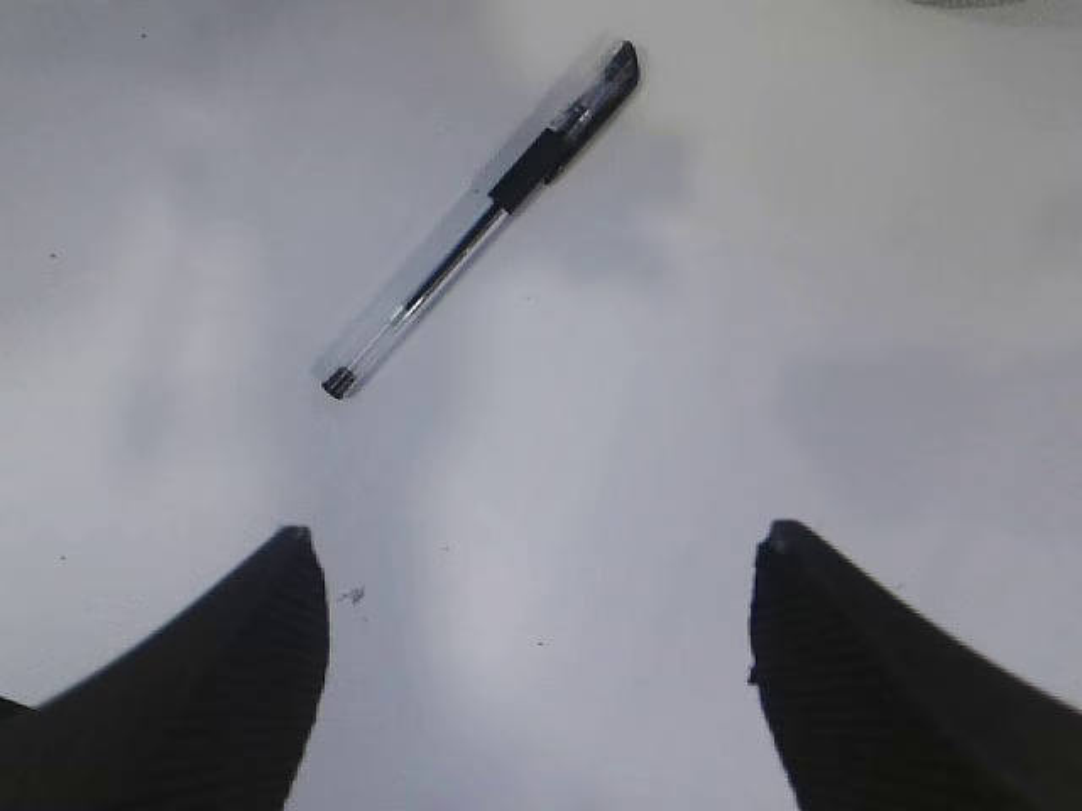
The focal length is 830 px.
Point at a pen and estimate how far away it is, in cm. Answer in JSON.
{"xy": [584, 117], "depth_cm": 27.0}
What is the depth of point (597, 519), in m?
0.286
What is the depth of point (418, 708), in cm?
28.4
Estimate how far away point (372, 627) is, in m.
0.281
